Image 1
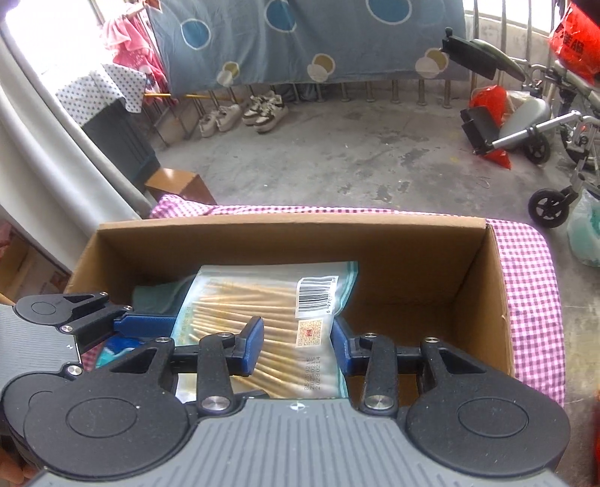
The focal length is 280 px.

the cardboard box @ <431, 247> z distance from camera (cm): 16.4
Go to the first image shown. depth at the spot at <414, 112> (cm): 116.8
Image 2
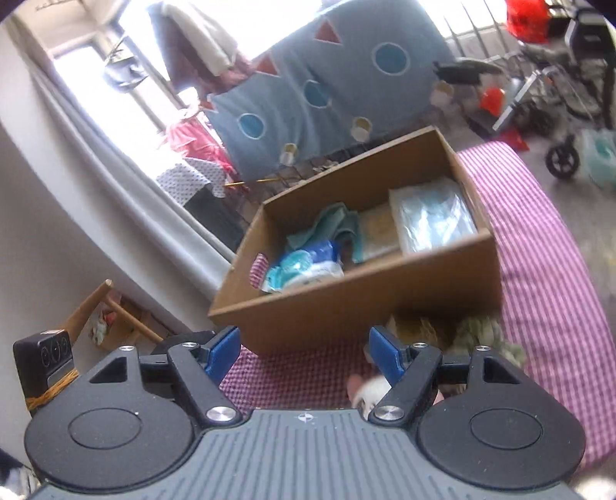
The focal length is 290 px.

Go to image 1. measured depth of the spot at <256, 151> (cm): 124.7
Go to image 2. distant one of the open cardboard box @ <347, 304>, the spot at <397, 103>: spot at <397, 103>
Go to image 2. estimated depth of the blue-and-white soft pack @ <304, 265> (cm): 44.9
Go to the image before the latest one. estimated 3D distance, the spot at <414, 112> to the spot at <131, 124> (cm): 140.2
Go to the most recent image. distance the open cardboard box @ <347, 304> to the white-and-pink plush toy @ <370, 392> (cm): 9.3
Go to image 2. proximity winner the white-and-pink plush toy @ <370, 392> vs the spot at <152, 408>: spot at <152, 408>
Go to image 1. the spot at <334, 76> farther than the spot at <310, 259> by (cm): 100.6
